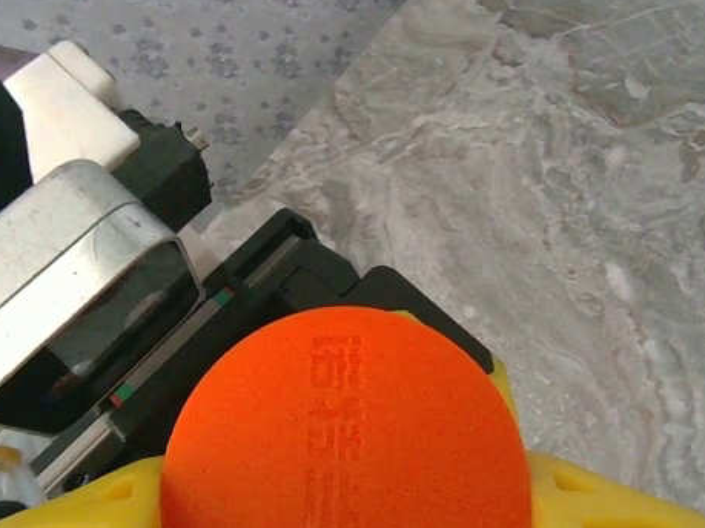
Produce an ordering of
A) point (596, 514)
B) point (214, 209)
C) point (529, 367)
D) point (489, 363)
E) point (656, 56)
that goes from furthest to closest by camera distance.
point (214, 209), point (656, 56), point (529, 367), point (489, 363), point (596, 514)

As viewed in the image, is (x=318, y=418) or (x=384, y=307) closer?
(x=318, y=418)

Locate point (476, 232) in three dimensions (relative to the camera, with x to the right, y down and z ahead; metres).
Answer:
(0.108, -0.027, 0.524)

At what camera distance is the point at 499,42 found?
62.0 cm

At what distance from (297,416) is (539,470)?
1.40 inches

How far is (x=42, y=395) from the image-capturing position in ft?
0.323

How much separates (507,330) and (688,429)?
13.8 centimetres

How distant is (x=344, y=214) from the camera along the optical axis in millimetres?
620

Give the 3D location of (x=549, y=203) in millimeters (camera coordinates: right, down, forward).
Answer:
(162, -50, 500)

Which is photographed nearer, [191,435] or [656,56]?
[191,435]

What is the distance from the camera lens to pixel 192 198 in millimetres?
122

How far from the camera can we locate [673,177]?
1.490 ft

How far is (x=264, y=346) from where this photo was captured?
3.22 inches

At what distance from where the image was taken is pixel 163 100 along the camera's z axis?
0.699m

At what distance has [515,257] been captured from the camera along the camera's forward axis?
493 mm

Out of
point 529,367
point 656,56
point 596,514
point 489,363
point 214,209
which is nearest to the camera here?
point 596,514

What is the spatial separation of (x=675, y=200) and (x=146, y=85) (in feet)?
1.808

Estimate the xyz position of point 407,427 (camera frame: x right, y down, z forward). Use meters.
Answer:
(0.007, 0.021, 0.077)

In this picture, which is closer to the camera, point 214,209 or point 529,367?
point 529,367

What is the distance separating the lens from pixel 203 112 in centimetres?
73.3

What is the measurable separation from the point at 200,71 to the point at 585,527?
0.718 meters

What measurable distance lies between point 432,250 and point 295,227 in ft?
1.241

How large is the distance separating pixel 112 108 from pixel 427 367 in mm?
81
